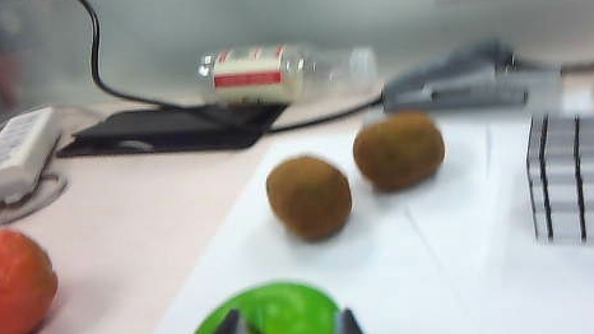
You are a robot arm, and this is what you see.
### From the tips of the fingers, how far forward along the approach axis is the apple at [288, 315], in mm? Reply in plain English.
The apple at [288, 315] lies ahead of the gripper tips, along the gripper axis, by 107 mm.

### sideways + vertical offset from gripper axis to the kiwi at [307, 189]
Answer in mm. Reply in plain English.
The alignment correction needed for the kiwi at [307, 189] in the tool frame is 22 mm to the left and 187 mm down.

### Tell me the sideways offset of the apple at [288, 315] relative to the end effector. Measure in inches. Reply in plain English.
Taken left-right from the claw, the apple at [288, 315] is located 0.7 in to the left.

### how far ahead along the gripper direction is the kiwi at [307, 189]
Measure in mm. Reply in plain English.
Depth-wise, along the approach, the kiwi at [307, 189] lies in front of the fingers by 245 mm.

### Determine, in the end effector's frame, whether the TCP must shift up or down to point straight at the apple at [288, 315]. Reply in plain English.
To aim directly at the apple at [288, 315], the end effector must shift, in its own frame, down.

